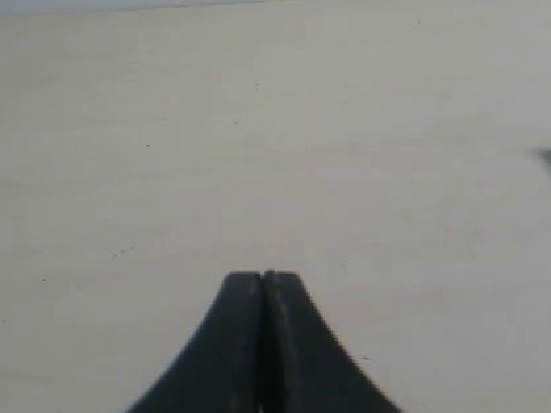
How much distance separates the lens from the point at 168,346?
0.327 m

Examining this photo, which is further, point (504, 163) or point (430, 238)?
point (504, 163)

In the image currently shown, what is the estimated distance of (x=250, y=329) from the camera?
9.5 centimetres

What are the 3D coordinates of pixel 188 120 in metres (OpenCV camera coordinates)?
(-0.066, -0.065, 0.485)

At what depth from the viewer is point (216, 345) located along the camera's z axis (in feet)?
0.297

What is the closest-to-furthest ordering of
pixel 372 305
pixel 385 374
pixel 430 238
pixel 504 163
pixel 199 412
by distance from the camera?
1. pixel 199 412
2. pixel 385 374
3. pixel 372 305
4. pixel 430 238
5. pixel 504 163

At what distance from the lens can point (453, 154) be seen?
1.486 feet

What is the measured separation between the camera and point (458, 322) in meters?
0.340

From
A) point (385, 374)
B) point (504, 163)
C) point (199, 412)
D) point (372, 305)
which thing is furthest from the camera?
point (504, 163)

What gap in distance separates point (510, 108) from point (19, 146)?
1.206 feet

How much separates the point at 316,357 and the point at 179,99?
443mm

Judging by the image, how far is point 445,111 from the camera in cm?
49.7

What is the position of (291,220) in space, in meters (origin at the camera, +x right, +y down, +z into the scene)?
(0.010, 0.008, 0.398)

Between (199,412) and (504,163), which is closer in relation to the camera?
(199,412)

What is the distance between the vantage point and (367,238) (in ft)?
1.268

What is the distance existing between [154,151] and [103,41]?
0.636 ft

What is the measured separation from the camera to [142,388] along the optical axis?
12.20 inches

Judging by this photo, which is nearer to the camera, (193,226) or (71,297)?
(71,297)

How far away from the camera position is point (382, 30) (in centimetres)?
60.9

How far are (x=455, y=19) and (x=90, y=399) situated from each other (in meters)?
0.499

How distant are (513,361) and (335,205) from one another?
136mm

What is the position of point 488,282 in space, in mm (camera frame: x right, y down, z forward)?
(116, 41, 362)

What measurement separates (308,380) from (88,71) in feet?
1.669
